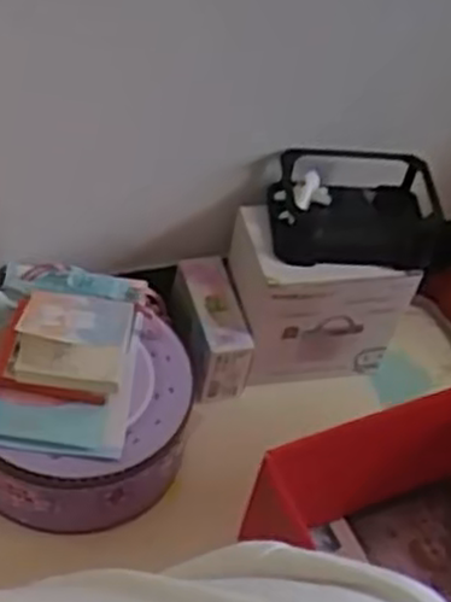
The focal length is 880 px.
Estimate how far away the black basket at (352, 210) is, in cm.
74.2
